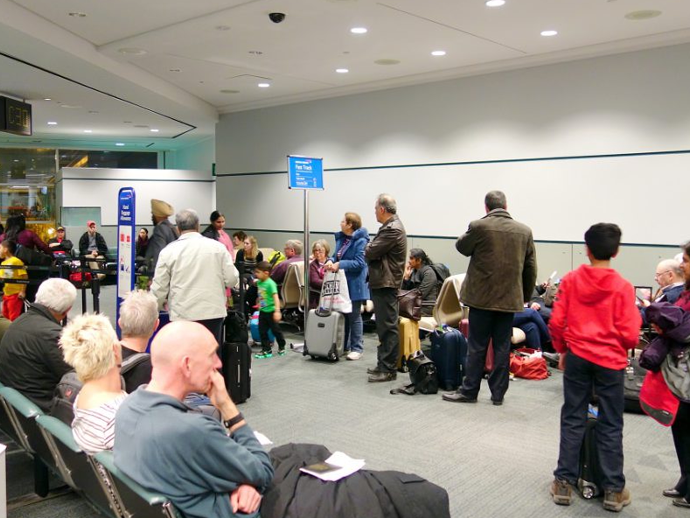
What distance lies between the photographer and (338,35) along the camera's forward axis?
7619 mm

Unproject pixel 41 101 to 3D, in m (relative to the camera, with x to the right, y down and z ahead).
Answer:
(-5.40, -2.81, 11.62)

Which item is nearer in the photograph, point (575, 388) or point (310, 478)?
point (310, 478)

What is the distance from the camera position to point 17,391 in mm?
3491

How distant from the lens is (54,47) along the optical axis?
7554 millimetres

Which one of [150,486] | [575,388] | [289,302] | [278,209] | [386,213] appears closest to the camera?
[150,486]

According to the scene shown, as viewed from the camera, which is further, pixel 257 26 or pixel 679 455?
pixel 257 26

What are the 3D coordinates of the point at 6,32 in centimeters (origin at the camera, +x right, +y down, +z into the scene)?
(-357, -239, 689)

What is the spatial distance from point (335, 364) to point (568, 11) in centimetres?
433

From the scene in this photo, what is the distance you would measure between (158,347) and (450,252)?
7.76 metres

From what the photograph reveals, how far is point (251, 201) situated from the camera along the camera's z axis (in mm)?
12736

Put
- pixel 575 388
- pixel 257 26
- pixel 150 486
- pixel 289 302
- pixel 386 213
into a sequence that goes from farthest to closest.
pixel 289 302
pixel 257 26
pixel 386 213
pixel 575 388
pixel 150 486

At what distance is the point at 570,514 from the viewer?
3499mm

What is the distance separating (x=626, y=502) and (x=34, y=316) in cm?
340

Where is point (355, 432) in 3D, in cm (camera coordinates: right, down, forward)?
(8, 126, 478)

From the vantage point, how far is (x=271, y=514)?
2.21 metres

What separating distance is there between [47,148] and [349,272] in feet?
52.7

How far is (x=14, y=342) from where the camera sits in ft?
11.7

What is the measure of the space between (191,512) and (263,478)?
26 centimetres

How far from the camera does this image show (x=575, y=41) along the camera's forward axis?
7.90m

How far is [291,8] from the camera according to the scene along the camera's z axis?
6.58 m

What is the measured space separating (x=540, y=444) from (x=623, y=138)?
15.9ft

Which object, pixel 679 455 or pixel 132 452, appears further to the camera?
pixel 679 455
